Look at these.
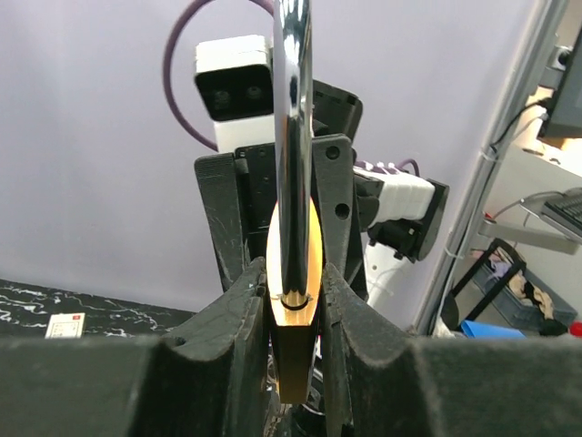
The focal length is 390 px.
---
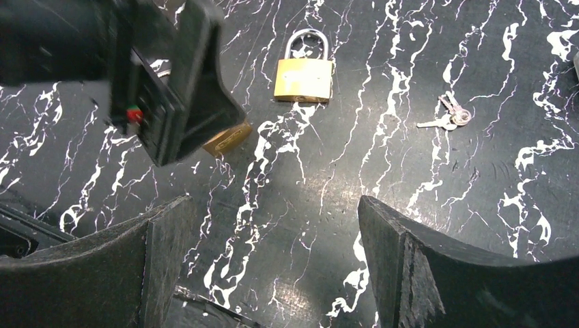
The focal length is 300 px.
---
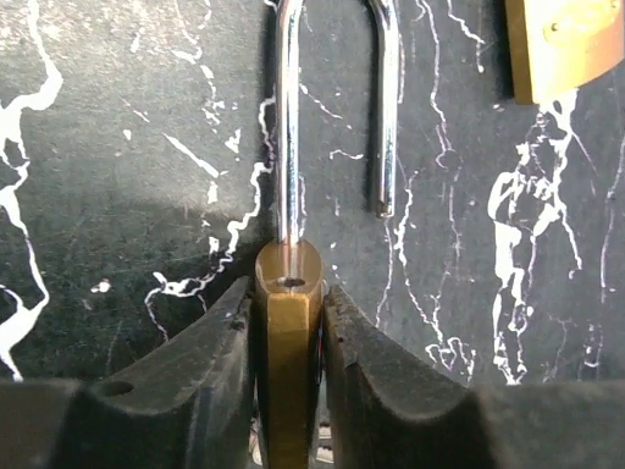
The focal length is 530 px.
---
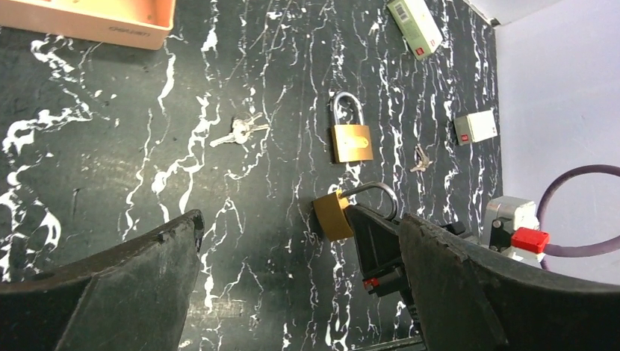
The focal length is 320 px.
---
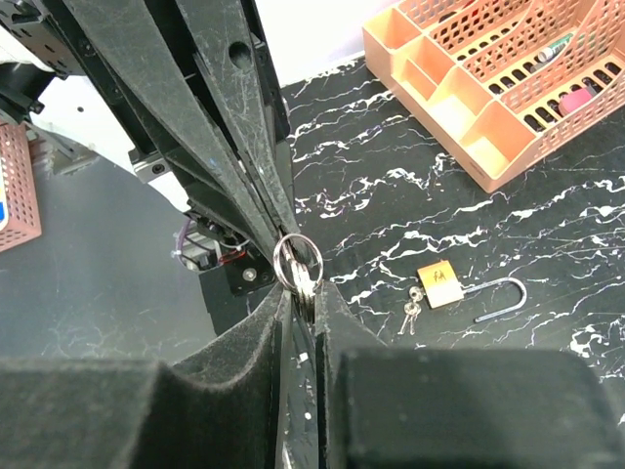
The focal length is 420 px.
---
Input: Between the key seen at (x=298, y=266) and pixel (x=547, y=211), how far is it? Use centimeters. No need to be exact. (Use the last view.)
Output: 56 centimeters.
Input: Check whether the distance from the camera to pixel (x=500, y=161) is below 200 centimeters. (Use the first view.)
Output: Yes.
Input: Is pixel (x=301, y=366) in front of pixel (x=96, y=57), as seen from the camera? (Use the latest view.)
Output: No.
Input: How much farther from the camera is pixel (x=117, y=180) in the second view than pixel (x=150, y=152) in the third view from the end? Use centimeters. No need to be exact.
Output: 24 centimeters.
